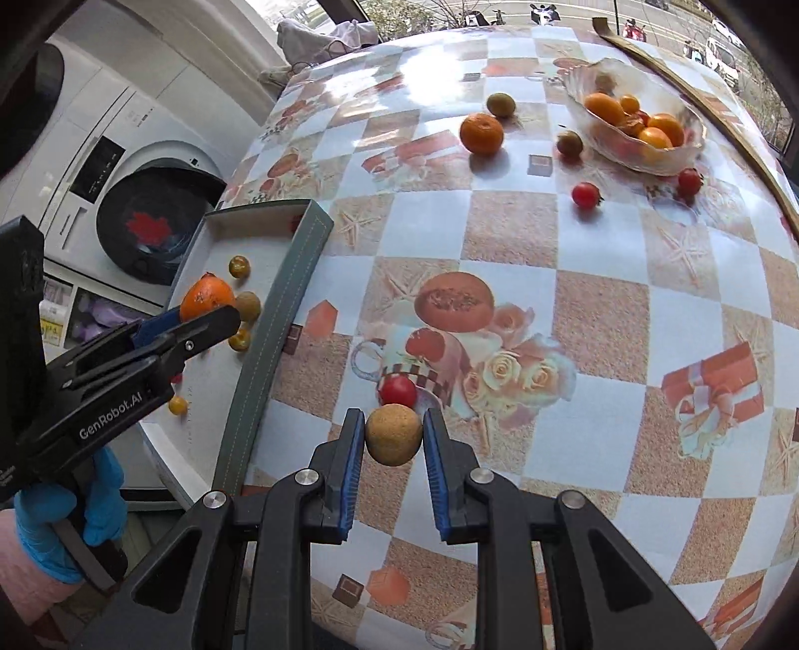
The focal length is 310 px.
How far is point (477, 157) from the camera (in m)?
0.215
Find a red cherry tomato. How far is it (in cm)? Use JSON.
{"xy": [587, 195], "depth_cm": 15.8}
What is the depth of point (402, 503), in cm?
17.5
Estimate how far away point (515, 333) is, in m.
0.174
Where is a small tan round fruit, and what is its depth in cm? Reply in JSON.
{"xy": [392, 427], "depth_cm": 11.5}
